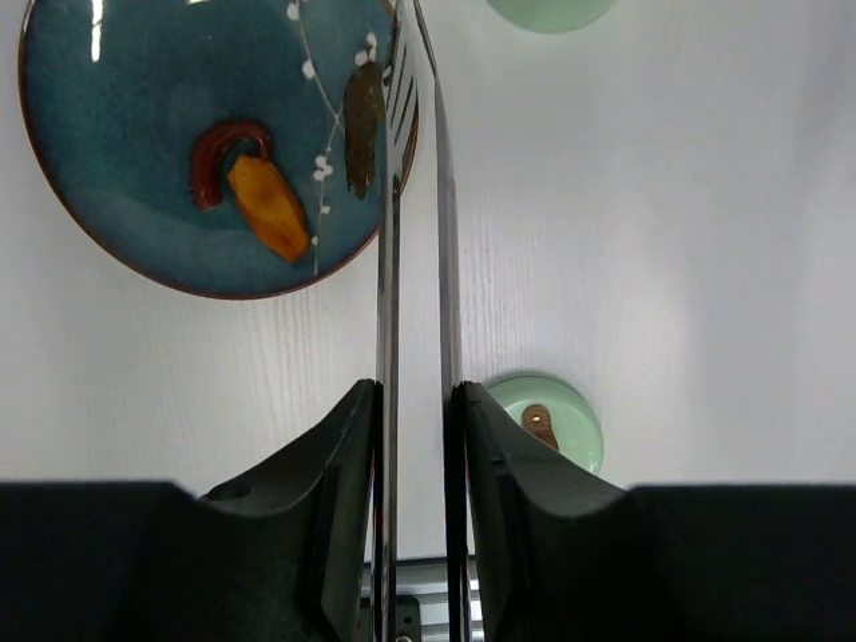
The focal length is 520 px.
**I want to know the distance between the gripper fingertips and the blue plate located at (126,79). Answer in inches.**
10.9

